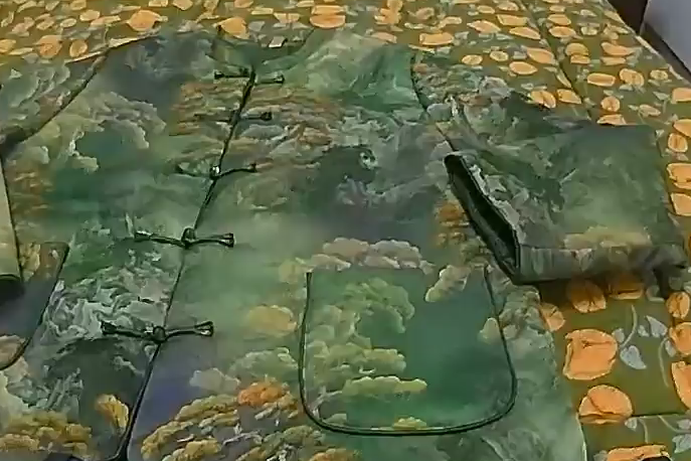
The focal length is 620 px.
Q: Is the 2.6 inches opening of the gripper wide enough for the pocket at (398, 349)? (Y/N)
A: N
Q: With respect to the pocket, is the garment at (282, 317) on the right or the left as seen in the photo?
A: Left
